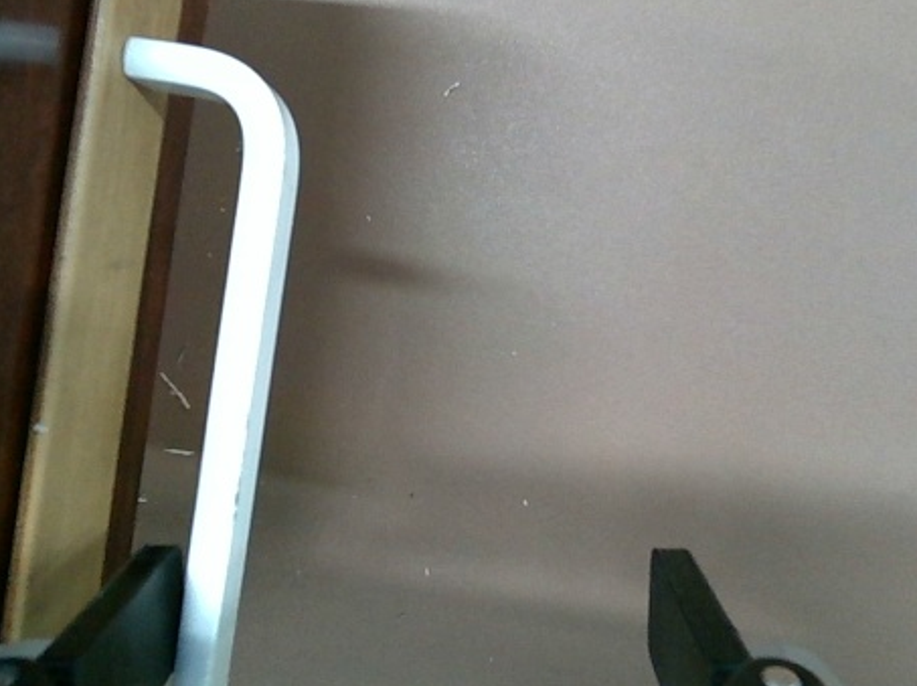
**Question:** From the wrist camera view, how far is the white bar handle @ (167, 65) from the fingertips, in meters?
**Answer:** 0.111 meters.

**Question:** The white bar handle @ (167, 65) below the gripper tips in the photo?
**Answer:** No.

